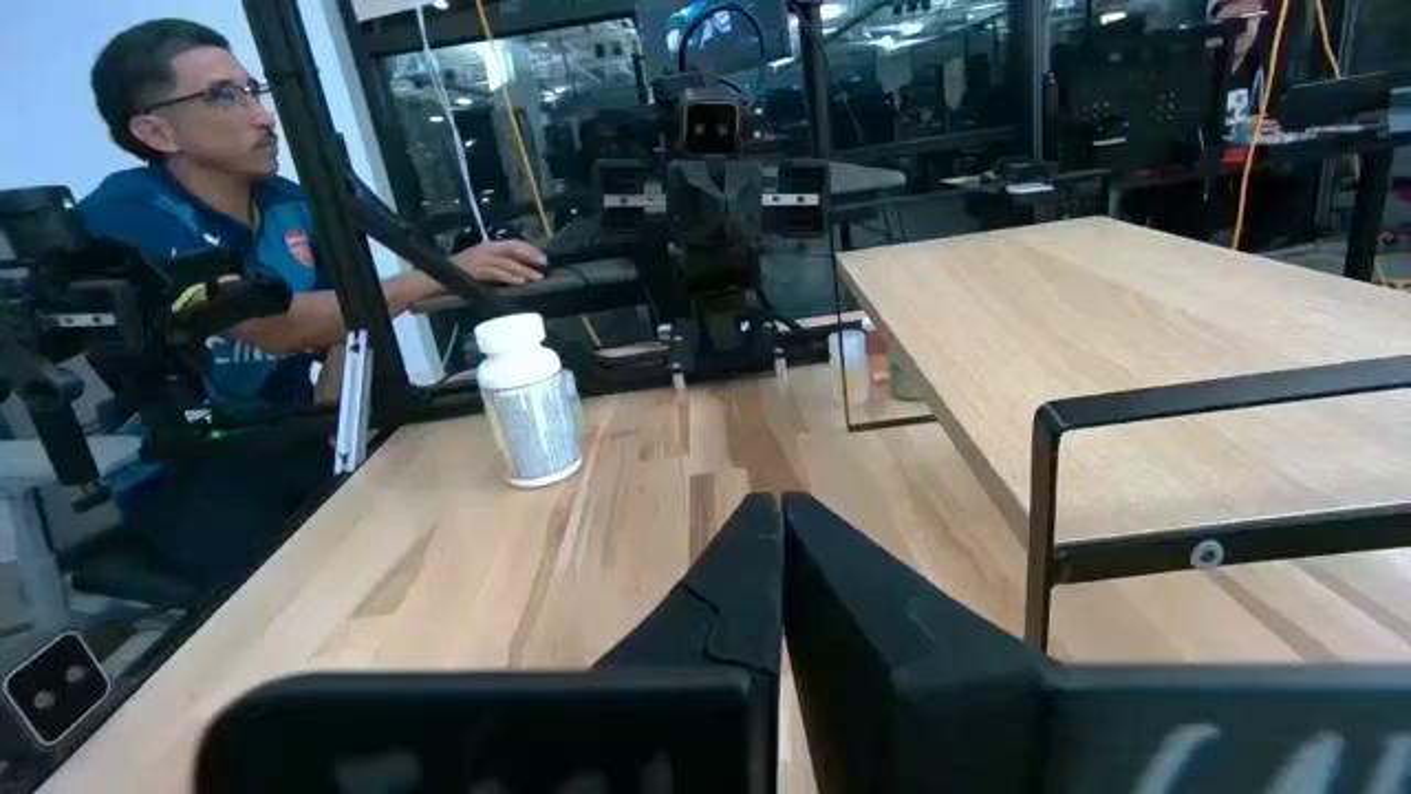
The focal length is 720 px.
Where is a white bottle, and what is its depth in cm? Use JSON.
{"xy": [521, 376], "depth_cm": 56.2}
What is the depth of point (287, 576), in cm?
50.1
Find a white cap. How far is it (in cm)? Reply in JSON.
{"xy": [512, 331], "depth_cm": 56.6}
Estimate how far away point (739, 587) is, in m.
0.074
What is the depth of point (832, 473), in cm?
53.7
